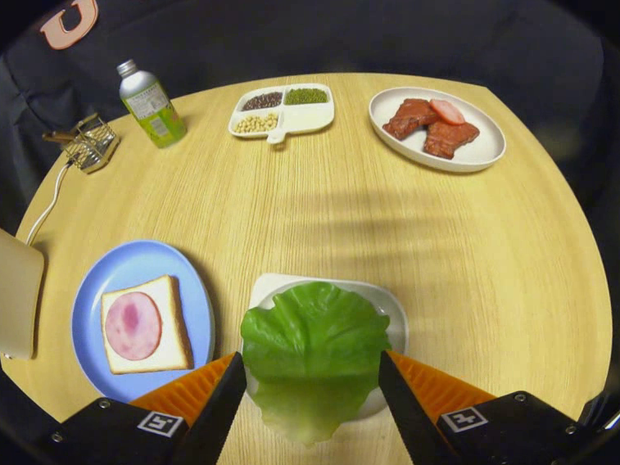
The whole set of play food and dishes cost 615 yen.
Q: How much larger is the depth of the round wooden table located at 435,232 than that of the green lettuce leaf located at 312,351 in millimetres?
A: 114 millimeters
Q: Give the 3D distance separating the green lettuce leaf located at 312,351 and the blue plate located at 128,268. Give it in millimetres.
A: 245 millimeters
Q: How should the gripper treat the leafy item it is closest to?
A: Grip it gently near an edge so it doesn't tear or crumple.
Q: Would you say the green bottle located at 152,109 is behind the blue plate located at 128,268, depth-wise, from the camera's view? Write 1 for yes and 0 for no.
A: 1
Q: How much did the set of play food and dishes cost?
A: 615 yen
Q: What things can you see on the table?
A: Plates, bread, ham slices, lettuce, meat pieces, a divided dish with beans, a bottle, a wire holder
Q: Tell me the distance from the viewpoint to the spot at 160,100. Give it in millimetres.
A: 317 millimeters
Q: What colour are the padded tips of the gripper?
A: Orange
